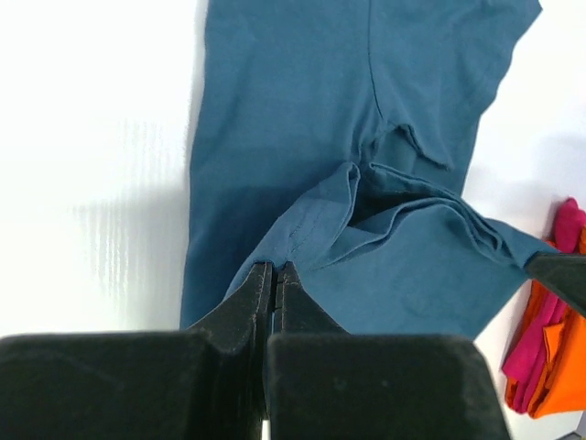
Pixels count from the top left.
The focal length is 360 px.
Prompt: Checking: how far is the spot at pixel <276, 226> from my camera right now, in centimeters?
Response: I'd say 17 centimeters.

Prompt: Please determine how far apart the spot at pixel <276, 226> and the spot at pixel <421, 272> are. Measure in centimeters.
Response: Straight line: 13 centimeters.

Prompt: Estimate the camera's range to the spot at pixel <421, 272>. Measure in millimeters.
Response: The spot at pixel <421, 272> sits about 250 millimeters away.

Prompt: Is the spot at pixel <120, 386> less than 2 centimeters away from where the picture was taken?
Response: No

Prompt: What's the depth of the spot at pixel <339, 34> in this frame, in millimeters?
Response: Roughly 218 millimeters.

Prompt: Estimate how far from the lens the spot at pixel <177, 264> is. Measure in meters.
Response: Maybe 0.22 meters.

